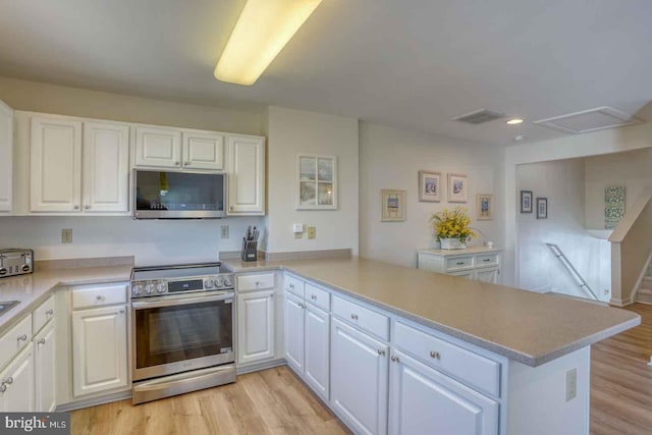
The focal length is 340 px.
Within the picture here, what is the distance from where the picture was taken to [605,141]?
13.1 feet

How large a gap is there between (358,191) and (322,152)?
0.59m

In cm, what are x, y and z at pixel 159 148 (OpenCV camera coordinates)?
(-137, -57, 277)

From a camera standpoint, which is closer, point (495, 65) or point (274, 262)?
point (495, 65)

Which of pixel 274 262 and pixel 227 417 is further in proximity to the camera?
pixel 274 262

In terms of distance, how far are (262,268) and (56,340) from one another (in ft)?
4.69

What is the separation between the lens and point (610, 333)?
1.28 metres

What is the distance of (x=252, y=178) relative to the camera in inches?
124

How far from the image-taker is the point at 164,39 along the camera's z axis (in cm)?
200

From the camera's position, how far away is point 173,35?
76.9 inches

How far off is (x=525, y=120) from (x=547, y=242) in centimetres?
290

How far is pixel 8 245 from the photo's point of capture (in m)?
2.57

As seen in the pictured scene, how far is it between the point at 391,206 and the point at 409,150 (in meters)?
0.77

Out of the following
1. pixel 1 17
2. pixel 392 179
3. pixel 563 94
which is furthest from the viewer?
pixel 392 179

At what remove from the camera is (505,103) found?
3.11 meters

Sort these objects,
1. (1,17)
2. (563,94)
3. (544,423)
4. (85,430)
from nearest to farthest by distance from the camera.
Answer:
(544,423) < (1,17) < (85,430) < (563,94)

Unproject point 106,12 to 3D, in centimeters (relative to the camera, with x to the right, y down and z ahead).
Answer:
(-113, -106, 173)

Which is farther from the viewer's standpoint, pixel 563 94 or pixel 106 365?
pixel 563 94

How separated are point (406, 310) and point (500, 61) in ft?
6.03

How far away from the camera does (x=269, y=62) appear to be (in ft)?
6.79

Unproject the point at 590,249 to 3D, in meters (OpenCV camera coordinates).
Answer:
(5.03, 0.60, 6.39)

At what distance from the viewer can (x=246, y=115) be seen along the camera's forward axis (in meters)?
3.43

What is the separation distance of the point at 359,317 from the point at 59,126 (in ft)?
8.31
